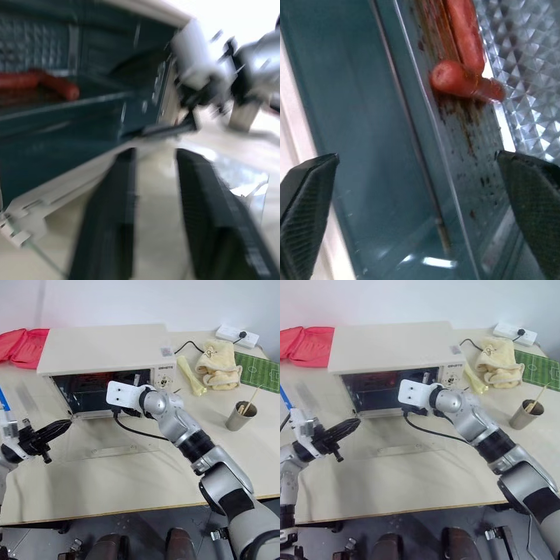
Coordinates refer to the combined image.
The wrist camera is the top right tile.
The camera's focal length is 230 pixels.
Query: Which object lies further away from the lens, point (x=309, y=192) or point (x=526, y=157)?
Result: Point (x=526, y=157)
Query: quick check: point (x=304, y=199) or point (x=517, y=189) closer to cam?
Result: Point (x=304, y=199)
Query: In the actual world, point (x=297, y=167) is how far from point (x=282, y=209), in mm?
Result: 18 mm
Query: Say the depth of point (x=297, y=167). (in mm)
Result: 73 mm
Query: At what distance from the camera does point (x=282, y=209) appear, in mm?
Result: 59 mm
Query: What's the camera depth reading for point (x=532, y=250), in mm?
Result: 78 mm
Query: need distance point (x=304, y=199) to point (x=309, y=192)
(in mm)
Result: 3 mm
